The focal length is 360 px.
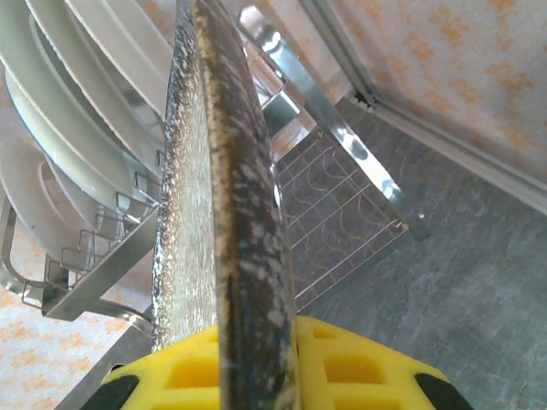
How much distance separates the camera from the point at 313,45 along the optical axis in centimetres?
67.3

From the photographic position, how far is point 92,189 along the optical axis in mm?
325

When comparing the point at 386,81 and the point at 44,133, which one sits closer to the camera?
the point at 44,133

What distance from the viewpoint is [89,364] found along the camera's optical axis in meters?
0.870

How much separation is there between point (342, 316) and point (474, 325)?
187mm

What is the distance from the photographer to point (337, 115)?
0.391m

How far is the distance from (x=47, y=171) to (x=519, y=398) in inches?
23.91

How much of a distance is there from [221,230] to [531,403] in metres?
0.509

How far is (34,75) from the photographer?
26.8 centimetres

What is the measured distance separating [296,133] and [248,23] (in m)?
0.458

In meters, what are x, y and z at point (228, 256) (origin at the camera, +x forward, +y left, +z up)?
(0.061, 0.008, -0.009)

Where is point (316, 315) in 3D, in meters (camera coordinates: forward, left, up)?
(0.601, -0.071, -0.184)

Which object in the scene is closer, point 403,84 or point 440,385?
point 440,385

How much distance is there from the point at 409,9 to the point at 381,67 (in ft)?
0.673

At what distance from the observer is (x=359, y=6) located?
1.764ft

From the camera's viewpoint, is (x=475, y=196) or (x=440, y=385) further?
(x=475, y=196)

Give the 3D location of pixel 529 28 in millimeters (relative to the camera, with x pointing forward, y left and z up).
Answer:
(336, -243, 168)

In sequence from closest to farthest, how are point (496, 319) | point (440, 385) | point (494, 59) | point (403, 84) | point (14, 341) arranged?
point (440, 385) < point (494, 59) < point (496, 319) < point (403, 84) < point (14, 341)

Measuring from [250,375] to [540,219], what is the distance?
554 millimetres

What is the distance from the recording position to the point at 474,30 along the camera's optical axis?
0.395 metres

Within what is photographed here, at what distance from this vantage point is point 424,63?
0.534m

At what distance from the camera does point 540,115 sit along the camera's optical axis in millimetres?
427

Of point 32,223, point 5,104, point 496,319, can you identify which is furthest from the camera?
point 5,104
